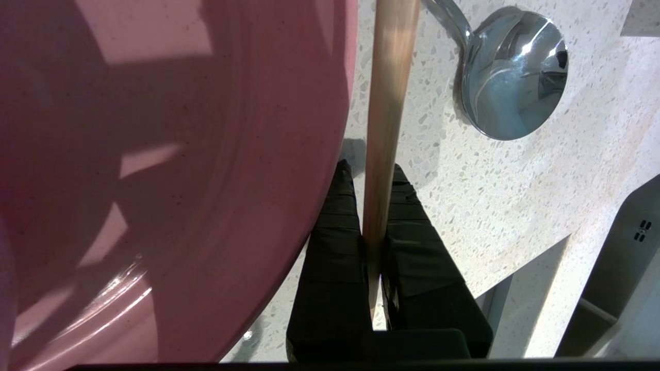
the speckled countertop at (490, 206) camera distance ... 20.0 cm
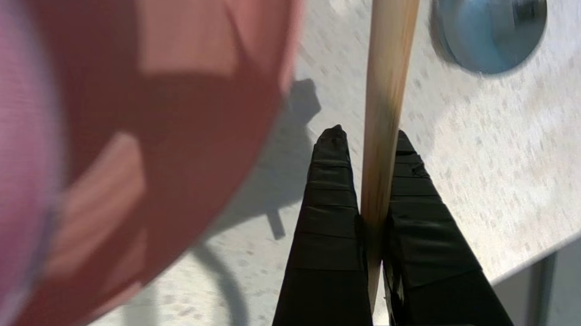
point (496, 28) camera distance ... 17.0 cm
